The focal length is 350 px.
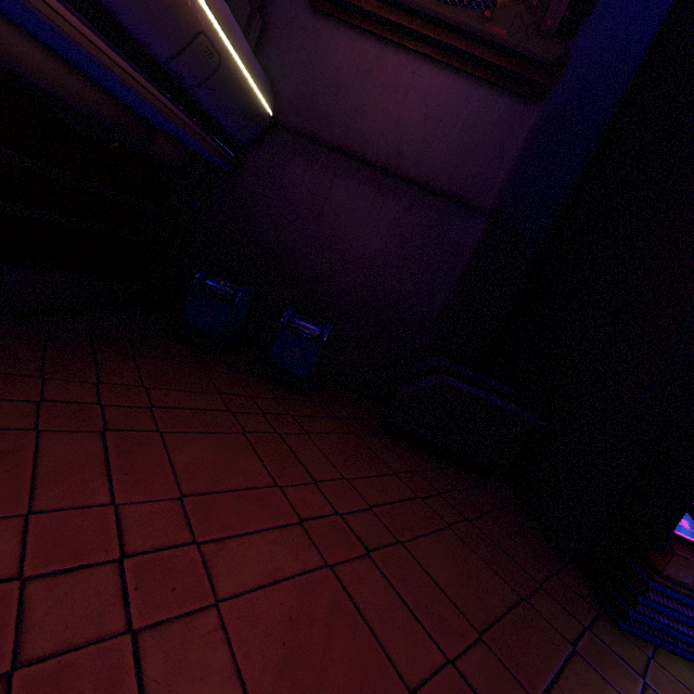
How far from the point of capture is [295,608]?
221 cm

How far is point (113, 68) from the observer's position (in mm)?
3596

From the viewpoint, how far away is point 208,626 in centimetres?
192

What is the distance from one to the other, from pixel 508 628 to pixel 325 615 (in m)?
1.62

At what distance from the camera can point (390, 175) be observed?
643 centimetres

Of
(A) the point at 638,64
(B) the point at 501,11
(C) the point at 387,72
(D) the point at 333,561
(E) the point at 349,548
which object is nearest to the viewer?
(D) the point at 333,561

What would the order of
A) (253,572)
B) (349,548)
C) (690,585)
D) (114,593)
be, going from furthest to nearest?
(690,585)
(349,548)
(253,572)
(114,593)

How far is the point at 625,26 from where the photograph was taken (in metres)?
6.57

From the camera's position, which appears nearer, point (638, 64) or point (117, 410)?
point (117, 410)

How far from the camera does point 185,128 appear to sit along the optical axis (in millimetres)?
4922

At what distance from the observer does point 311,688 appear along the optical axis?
1842 mm

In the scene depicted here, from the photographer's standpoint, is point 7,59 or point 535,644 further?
point 7,59

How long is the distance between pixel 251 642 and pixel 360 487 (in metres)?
2.03

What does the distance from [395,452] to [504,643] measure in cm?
258

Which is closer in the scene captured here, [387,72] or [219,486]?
[219,486]

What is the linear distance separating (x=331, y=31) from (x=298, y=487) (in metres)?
7.43

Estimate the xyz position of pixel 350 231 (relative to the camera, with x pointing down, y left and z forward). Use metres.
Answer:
(-2.20, -0.07, 6.60)

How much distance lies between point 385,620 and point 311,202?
20.7 feet

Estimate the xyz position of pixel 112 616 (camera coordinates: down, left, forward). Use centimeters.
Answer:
(138, 120, 177)

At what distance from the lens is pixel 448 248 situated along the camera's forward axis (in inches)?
255

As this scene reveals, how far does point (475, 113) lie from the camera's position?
19.9 feet

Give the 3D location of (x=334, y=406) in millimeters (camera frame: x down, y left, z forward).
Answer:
(991, 209, 5820)

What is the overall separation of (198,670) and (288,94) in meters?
7.73
